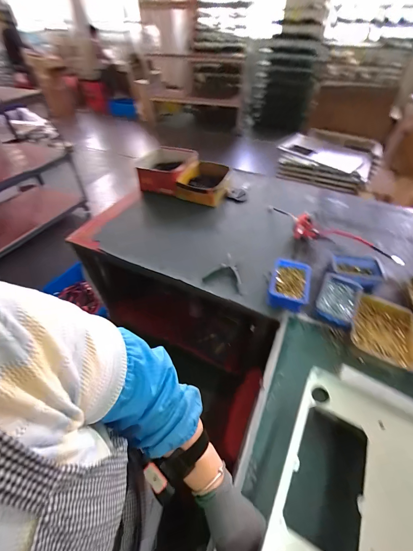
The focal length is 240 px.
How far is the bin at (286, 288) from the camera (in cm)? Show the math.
Opposite edges: (290, 259), (290, 311)
Real size ≈ 15.1 cm
Size in pixels = 311 − 259 = 52 px
Distance = focal length × real size / size in pixels = 240 × 15.1 / 52 = 69.7 cm
